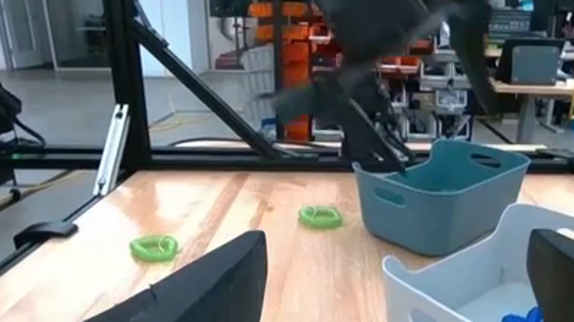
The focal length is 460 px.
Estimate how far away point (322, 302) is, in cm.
41.3
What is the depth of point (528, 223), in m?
0.42
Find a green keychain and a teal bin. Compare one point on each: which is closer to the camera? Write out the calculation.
Green keychain: at (320, 217), depth ≈ 57.8 cm
Teal bin: at (431, 207), depth ≈ 46.6 cm
Depths: 46.6 < 57.8
Answer: teal bin
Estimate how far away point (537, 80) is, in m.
2.27
